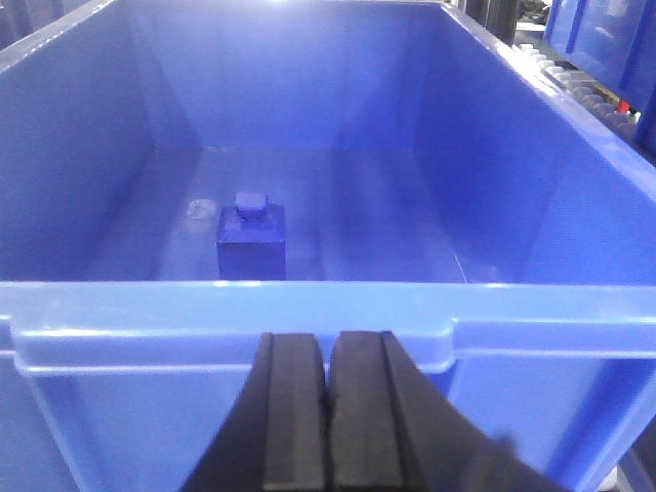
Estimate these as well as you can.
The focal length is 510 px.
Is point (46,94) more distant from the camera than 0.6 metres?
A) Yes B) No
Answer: B
